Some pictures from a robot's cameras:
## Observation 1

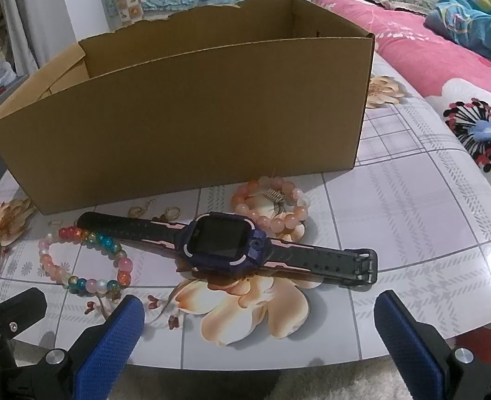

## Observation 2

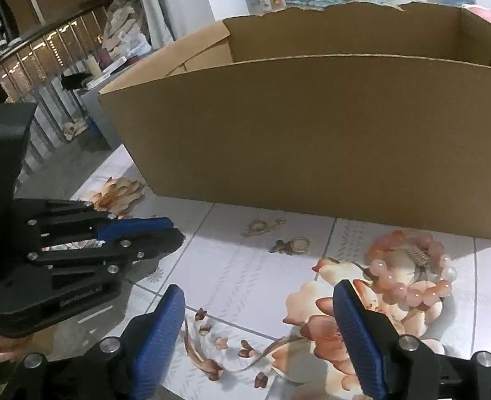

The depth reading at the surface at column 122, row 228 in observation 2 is one hundred ninety-one millimetres.
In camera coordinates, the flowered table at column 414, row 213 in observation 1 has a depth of one hundred eighty-two millimetres.
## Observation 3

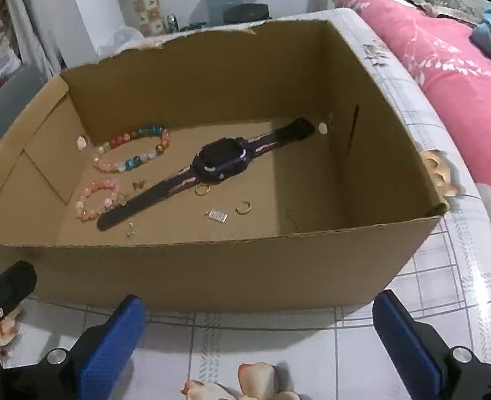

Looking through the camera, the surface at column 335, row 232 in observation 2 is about one hundred eighty-one millimetres away.
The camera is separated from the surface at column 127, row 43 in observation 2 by one thousand five hundred fifty-seven millimetres.
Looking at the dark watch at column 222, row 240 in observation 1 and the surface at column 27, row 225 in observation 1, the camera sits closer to the dark watch at column 222, row 240 in observation 1.
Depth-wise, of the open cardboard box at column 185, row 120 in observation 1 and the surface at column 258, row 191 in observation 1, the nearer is the open cardboard box at column 185, row 120 in observation 1.
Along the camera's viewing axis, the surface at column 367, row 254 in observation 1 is one hundred sixty-eight millimetres out.
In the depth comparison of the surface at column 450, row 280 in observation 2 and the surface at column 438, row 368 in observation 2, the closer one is the surface at column 438, row 368 in observation 2.
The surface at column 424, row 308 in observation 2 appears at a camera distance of one hundred twenty-five millimetres.
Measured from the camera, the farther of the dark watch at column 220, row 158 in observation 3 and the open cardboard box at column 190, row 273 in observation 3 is the dark watch.
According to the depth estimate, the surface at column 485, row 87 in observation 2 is eighty-two millimetres from the camera.
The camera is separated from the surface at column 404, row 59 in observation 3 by three hundred seventy-one millimetres.
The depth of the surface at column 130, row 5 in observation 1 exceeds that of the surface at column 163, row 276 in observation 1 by one thousand four hundred six millimetres.
